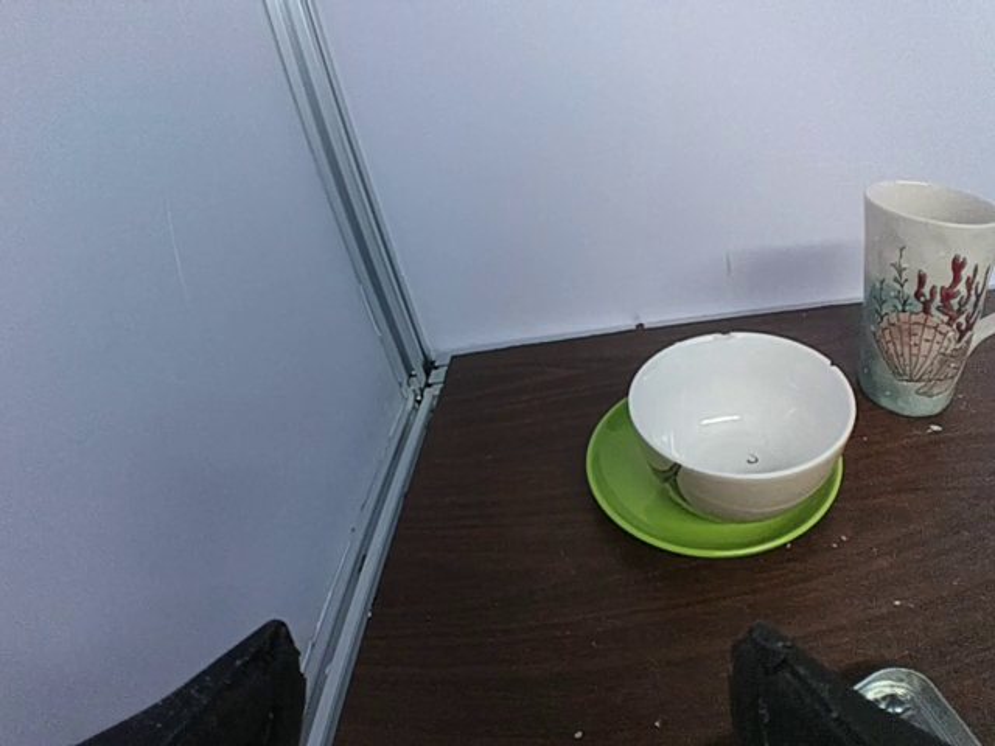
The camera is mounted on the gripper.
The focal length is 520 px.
If the image were cropped to keep only x >= width / 2, would the shell-printed mug be cut out?
Answer:
no
If the white bowl at 743,415 were pushed sideways toward the image's middle, would it go left or right?
Answer:
left
